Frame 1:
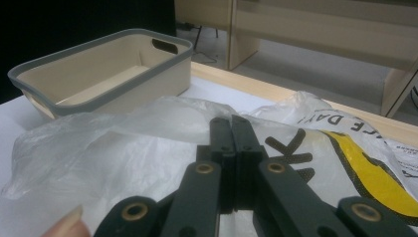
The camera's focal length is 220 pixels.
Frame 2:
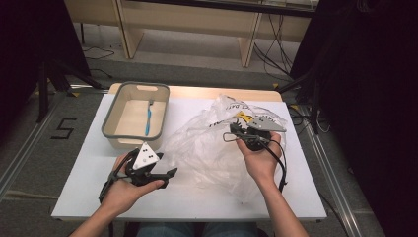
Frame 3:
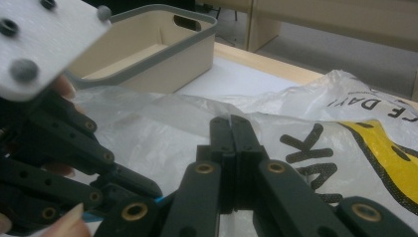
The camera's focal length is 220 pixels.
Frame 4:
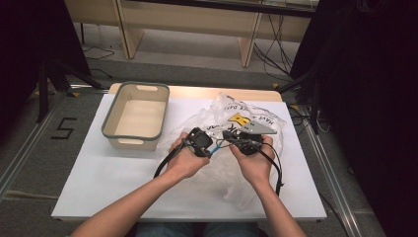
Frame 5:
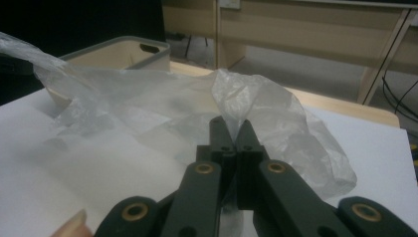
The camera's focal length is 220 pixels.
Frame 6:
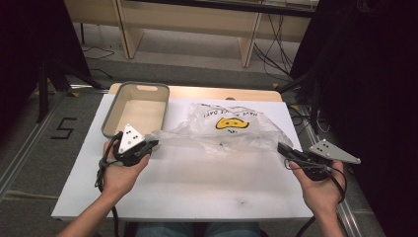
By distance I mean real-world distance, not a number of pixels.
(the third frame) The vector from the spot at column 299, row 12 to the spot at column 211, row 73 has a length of 135 centimetres.
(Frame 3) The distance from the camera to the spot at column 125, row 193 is 13 centimetres.
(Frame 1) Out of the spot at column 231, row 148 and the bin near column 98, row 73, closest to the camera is the spot at column 231, row 148.
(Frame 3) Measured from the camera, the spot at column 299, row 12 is 146 centimetres away.
